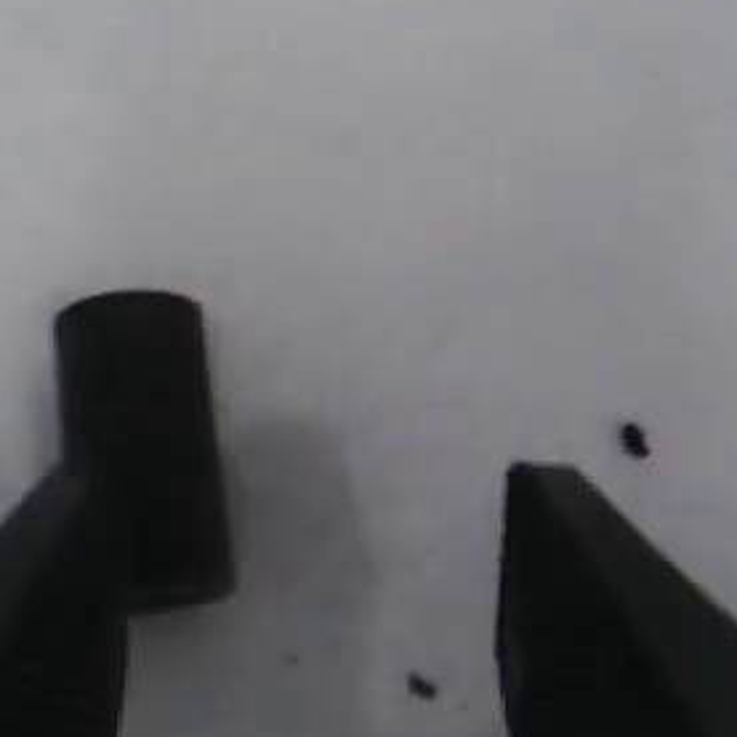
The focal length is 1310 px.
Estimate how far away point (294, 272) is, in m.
0.161
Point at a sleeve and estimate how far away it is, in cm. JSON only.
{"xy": [145, 437], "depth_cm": 13.9}
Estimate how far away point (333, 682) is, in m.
0.143
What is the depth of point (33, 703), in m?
0.086
